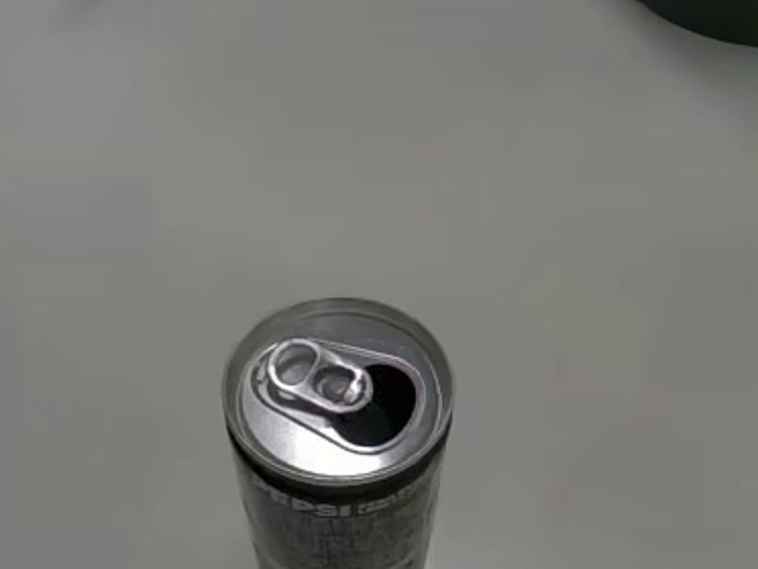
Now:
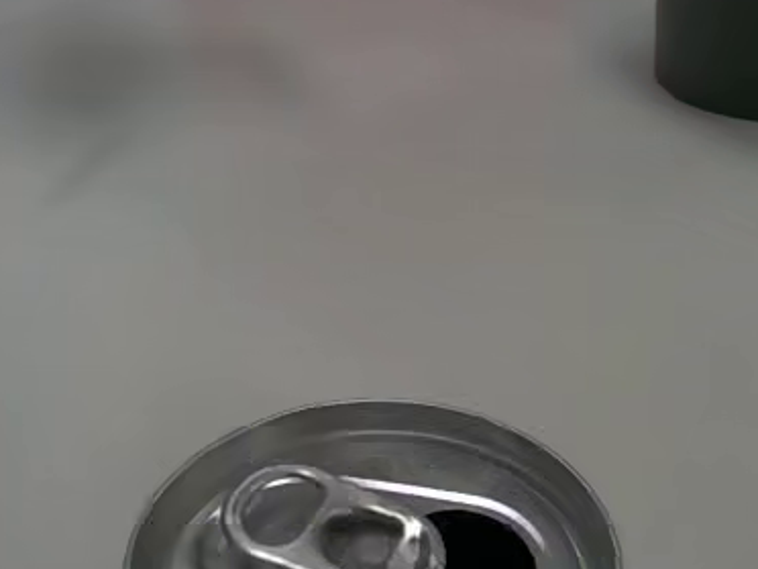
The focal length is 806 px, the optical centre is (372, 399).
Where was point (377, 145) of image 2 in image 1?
[364, 12]
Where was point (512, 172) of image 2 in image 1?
[477, 57]
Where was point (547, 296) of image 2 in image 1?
[486, 182]
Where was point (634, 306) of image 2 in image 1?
[552, 199]
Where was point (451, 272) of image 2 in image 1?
[413, 150]
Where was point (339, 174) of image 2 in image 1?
[328, 39]
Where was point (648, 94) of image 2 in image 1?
out of view
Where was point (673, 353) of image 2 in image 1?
[572, 243]
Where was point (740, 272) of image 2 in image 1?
[640, 179]
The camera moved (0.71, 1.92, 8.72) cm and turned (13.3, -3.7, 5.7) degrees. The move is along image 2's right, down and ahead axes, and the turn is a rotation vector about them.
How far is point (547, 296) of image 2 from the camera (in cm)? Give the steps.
Match in image 1: (486, 182)
Lens distortion: small
Corrected for the turn = (486, 182) rotated by (-13.3, 3.7, -5.7) degrees = (522, 360)
Parallax in y = 360 − 296 = 64 px
Pixels from centre = 360 − 399 = -39 px
Depth = (focal length × move down − pixels from centre × move ahead) ÷ parallax = (806 × 1.92 − (-39) × 8.72) ÷ 64 = (1547.52 − (-340.08)) ÷ 64 = 1887.6 ÷ 64 = 29.5 cm
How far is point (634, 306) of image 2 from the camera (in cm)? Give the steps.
Match in image 1: (552, 199)
Lens distortion: small
Corrected for the turn = (552, 199) rotated by (-13.3, 3.7, -5.7) degrees = (590, 369)
Parallax in y = 369 − 306 = 63 px
Pixels from centre = 369 − 399 = -30 px
Depth = (focal length × move down − pixels from centre × move ahead) ÷ parallax = (806 × 1.92 − (-30) × 8.72) ÷ 63 = (1547.52 − (-261.6)) ÷ 63 = 1809.12 ÷ 63 = 28.7 cm
